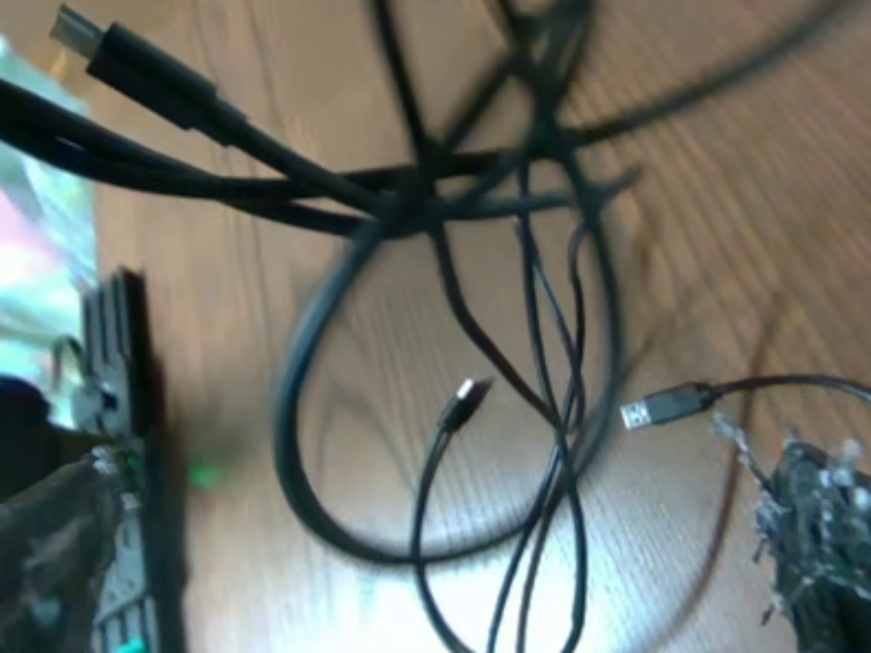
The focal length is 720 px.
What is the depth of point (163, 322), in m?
0.634
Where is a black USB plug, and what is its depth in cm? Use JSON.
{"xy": [693, 396], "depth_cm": 35.9}
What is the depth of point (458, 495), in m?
0.413
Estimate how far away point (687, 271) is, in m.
0.392
